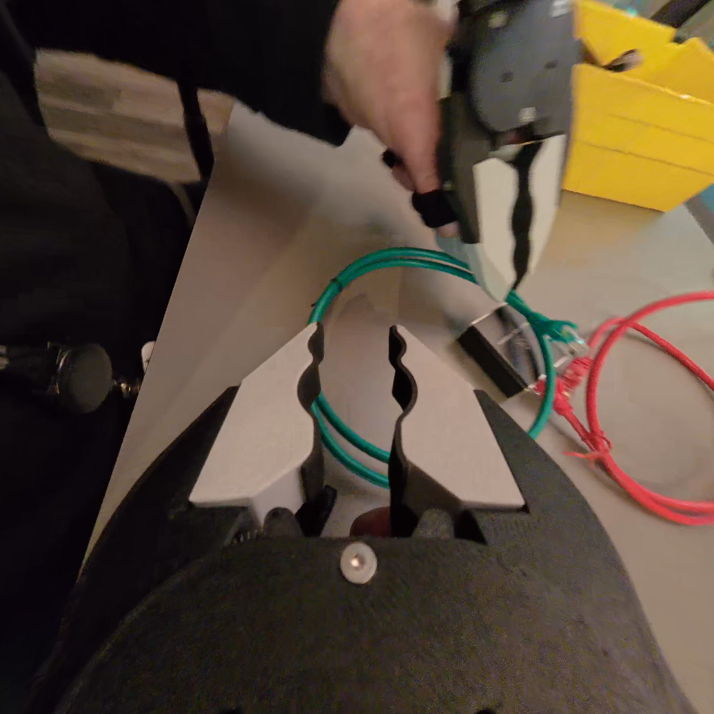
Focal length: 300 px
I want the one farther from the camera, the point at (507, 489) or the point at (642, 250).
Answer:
the point at (642, 250)
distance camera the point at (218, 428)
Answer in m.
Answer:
roughly 0.079 m
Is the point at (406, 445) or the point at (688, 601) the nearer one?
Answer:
the point at (406, 445)
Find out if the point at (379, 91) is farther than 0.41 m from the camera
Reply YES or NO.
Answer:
NO
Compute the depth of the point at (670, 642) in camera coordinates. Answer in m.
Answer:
roughly 0.164 m
